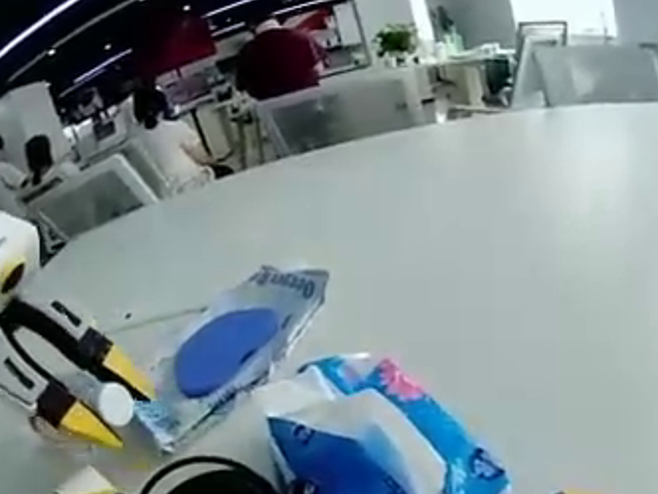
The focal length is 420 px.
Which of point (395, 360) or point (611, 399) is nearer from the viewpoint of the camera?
point (611, 399)

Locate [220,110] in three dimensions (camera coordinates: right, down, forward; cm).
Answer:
(-83.6, -110.2, 312.4)

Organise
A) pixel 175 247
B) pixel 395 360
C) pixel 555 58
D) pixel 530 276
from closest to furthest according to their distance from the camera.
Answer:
pixel 395 360, pixel 530 276, pixel 175 247, pixel 555 58

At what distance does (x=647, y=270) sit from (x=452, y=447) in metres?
0.276

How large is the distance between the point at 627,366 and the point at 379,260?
27.8 cm

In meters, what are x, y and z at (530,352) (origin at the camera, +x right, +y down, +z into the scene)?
(0.151, 0.074, 0.281)

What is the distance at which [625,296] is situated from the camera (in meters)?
0.297

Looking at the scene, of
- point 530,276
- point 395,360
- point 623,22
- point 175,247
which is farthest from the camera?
point 623,22

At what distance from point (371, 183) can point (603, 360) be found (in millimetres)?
490

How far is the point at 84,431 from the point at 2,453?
25.0cm

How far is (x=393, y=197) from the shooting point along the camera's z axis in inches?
24.05

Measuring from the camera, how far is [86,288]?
2.213 feet

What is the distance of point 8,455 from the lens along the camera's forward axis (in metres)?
0.323

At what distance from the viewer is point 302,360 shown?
1.139ft

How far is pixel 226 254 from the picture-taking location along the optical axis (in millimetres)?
593

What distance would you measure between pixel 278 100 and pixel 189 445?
36.60 inches

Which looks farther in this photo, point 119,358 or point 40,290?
point 40,290

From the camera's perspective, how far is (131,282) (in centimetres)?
62.1

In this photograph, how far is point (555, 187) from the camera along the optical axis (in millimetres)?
513

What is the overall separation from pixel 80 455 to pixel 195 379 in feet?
0.459

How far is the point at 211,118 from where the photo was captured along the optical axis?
10.087 feet

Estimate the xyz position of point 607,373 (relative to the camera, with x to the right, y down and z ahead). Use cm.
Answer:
(19.8, 8.1, 23.9)

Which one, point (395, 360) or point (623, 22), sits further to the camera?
point (623, 22)
